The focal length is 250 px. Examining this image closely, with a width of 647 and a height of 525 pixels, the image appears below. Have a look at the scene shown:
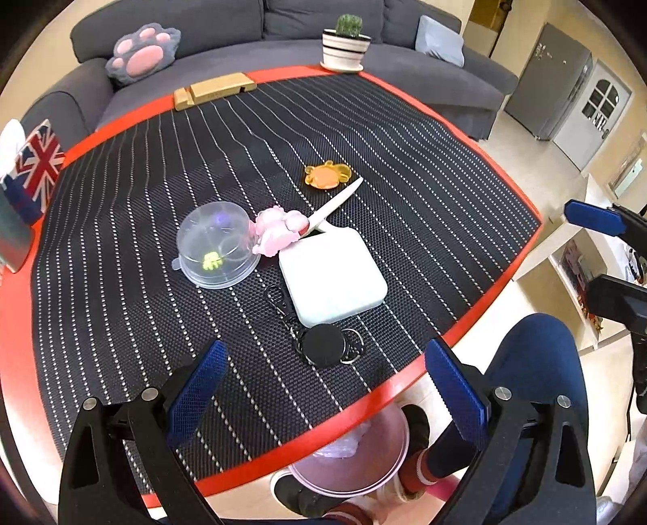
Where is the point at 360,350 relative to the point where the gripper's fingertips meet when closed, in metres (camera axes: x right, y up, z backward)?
(0.021, -0.011, -0.011)

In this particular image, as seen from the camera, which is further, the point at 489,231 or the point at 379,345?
the point at 489,231

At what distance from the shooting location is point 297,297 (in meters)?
0.14

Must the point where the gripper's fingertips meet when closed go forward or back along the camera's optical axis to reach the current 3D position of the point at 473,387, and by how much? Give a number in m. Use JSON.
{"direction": "back", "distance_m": 0.061}

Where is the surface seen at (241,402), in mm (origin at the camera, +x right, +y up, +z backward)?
(-47, -72, -119)

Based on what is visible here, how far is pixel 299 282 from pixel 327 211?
0.05 meters

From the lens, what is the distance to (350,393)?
0.427 feet

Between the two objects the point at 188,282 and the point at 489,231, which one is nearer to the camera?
the point at 188,282

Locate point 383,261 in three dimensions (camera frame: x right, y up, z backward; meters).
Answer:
(0.041, 0.008, -0.175)

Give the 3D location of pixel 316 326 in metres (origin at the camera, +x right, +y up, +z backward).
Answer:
(-0.005, -0.029, -0.134)

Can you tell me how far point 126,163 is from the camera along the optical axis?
0.648ft

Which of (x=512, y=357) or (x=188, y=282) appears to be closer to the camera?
(x=188, y=282)

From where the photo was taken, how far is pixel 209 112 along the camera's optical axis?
0.25m

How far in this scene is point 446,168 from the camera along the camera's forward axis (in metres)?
0.25

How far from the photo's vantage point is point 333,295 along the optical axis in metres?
0.14

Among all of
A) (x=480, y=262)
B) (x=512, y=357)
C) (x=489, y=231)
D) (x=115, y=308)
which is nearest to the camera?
(x=115, y=308)

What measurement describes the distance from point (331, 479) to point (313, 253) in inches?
17.07

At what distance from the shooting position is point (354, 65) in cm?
35.8

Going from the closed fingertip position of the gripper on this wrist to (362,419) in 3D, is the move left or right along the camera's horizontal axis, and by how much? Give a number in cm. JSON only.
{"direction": "right", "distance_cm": 2.1}

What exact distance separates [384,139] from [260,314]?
234 mm

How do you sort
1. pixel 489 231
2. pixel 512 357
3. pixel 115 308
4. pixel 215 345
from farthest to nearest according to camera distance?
1. pixel 512 357
2. pixel 489 231
3. pixel 115 308
4. pixel 215 345

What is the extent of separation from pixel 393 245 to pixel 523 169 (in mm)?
1962

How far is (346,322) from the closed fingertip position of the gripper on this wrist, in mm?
23

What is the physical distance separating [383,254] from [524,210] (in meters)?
0.24

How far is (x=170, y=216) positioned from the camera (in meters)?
0.17

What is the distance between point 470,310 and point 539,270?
85.8 cm

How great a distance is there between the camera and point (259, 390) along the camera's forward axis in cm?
12.4
